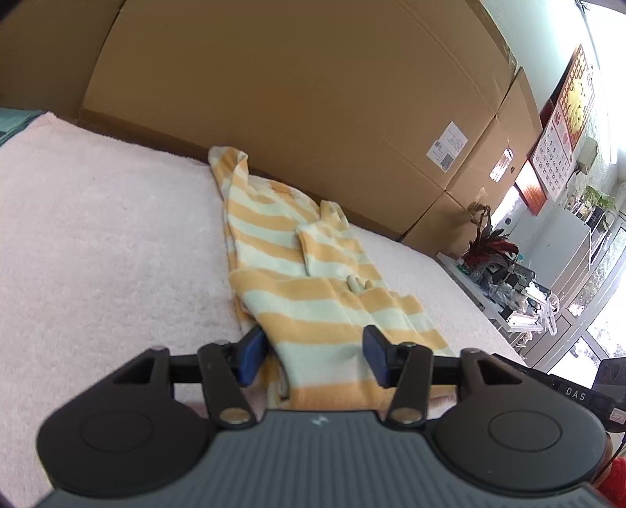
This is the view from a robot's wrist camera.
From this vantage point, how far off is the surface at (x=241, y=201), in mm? The z-distance from the camera to the surface at (x=241, y=201) is 296 mm.
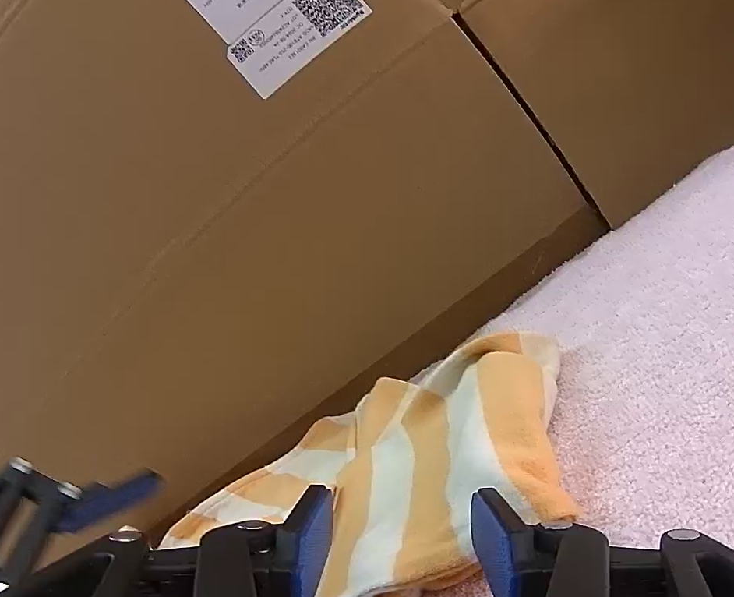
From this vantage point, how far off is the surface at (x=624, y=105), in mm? The z-distance from the camera to the surface at (x=624, y=105) is 312 mm.
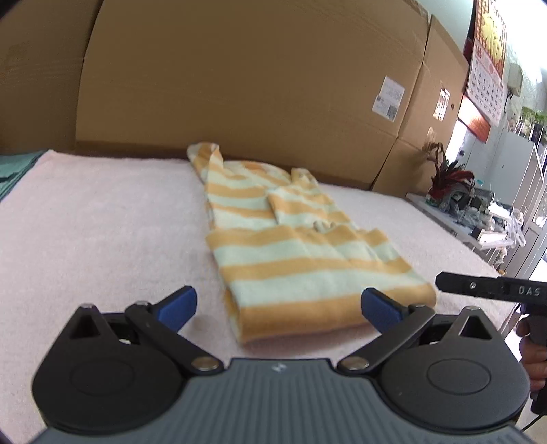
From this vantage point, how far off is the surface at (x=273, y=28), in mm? The z-distance from the camera to the surface at (x=273, y=28) is 327 mm.
